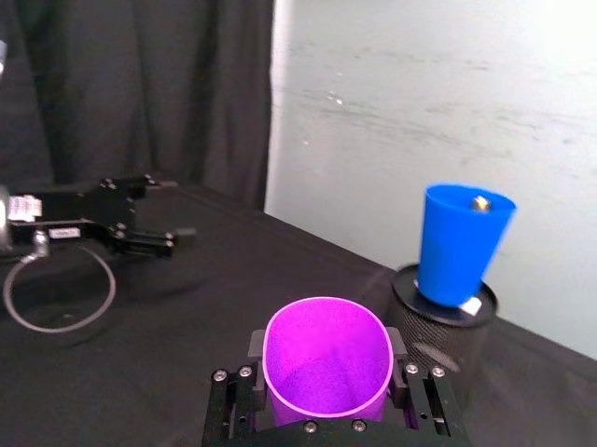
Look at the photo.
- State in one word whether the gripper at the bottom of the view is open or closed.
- Open
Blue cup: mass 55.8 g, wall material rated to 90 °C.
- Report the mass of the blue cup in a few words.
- 55.8 g
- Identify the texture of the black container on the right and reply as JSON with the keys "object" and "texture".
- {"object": "black container", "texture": "mesh"}
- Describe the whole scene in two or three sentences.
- A gripper in the foreground has a purple cup between its jaws, over a surface covered in dark cloth. To the right, a blue cup sits on top of a black mesh container near a pale wall. On the left, part of another robot gripper with a looped cable is visible in front of a dark curtain.
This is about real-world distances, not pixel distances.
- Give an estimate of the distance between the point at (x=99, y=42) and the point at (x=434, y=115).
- approx 0.651 m
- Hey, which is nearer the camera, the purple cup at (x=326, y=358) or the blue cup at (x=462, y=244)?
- The purple cup, by the look of it.
